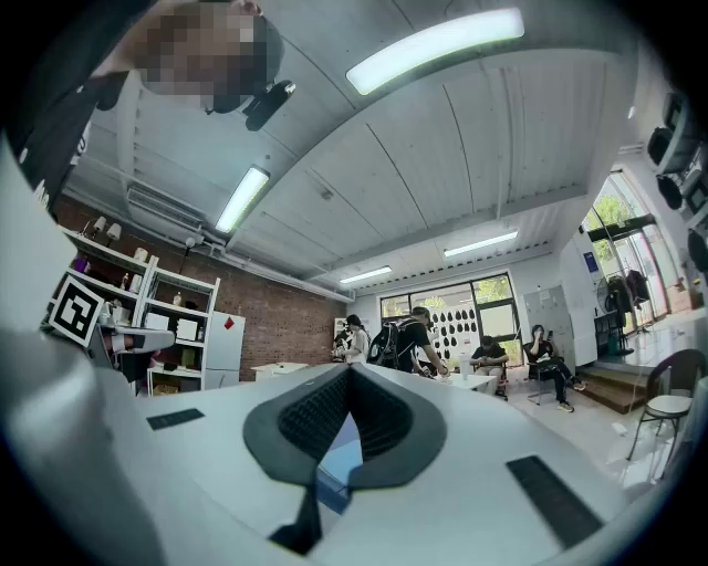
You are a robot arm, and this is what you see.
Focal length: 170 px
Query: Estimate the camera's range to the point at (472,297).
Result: 4.05m.
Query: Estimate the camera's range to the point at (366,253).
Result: 3.42m.
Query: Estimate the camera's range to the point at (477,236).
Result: 2.83m.
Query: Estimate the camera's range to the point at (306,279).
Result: 4.46m.
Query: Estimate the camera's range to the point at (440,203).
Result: 2.19m.
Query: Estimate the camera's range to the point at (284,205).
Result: 2.28m.
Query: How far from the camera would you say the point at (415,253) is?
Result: 3.63m.
